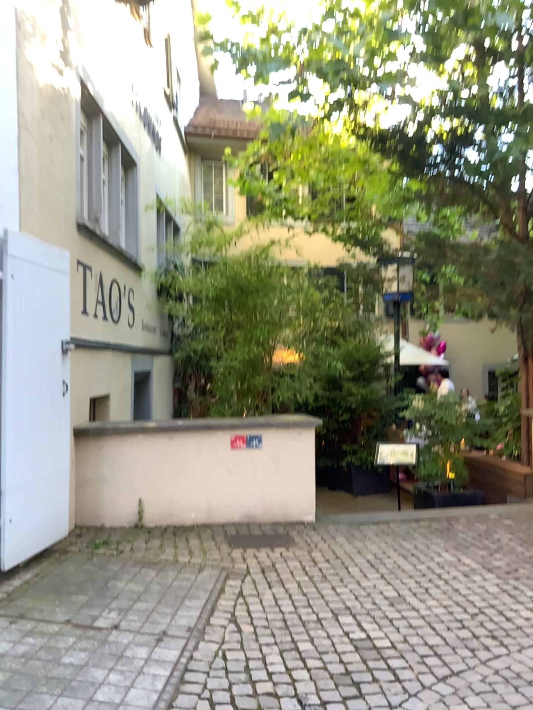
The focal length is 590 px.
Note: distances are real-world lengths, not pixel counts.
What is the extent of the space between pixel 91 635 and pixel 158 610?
413mm

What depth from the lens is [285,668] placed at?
8.96ft

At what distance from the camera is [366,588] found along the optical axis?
3.82 m

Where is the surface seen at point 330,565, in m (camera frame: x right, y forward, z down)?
(0.46, 4.19, 1.54)

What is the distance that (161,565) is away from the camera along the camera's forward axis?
3.98m

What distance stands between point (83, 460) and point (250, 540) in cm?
141

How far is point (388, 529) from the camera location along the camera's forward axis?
4973mm

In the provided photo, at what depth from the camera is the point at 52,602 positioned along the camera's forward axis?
333 centimetres

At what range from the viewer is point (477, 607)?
3545 millimetres

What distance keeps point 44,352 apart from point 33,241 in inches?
27.9

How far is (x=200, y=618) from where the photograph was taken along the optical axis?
3.23m

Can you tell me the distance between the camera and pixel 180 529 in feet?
15.5

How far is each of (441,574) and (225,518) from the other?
1.78 m

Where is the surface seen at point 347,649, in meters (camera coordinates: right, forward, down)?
(0.41, 2.97, 1.51)

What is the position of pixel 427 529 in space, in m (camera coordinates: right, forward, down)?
(1.35, 4.95, 1.52)

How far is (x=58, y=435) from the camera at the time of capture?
13.2 ft
